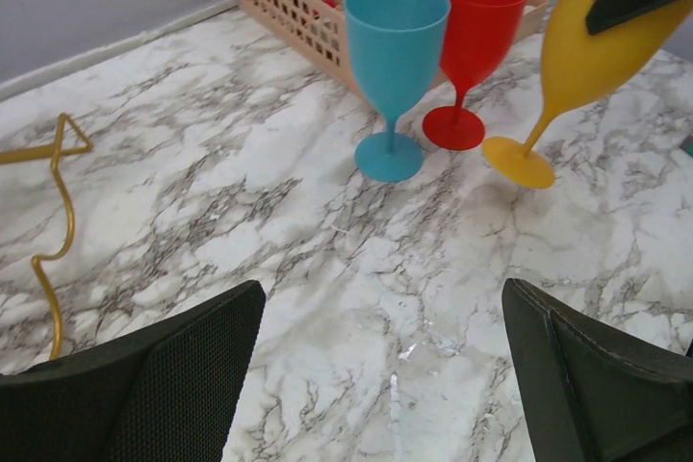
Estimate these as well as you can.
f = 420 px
Pulling the gold rack @ <48, 151> toward the side edge of the photo it's farthest from: left or right?
right
Which border of the image, left or right, is nearer to the gold rack @ <48, 151>?
left
